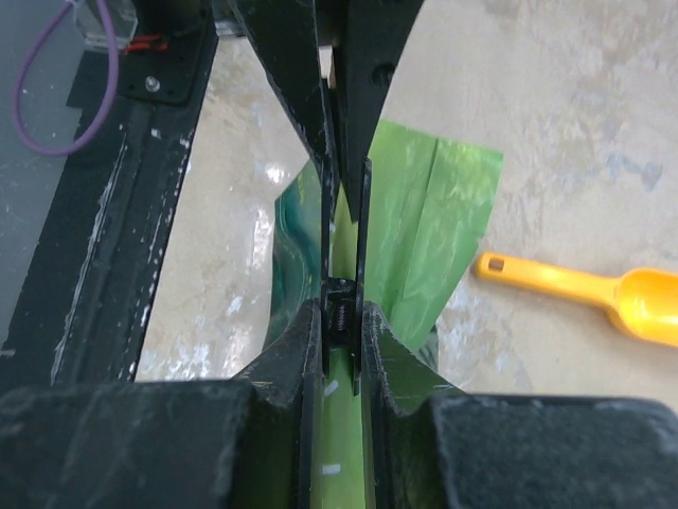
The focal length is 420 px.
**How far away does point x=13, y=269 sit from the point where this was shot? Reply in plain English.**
Around 36.0 cm.

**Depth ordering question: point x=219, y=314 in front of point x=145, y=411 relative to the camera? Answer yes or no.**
No

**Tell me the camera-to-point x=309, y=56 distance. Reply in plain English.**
Somewhere near 12.7 cm.

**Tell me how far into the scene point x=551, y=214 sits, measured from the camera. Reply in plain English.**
The camera is 39.7 cm from point x=551, y=214.

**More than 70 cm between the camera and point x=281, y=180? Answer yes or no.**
No

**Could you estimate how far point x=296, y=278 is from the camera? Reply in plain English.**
Roughly 25.7 cm from the viewpoint.

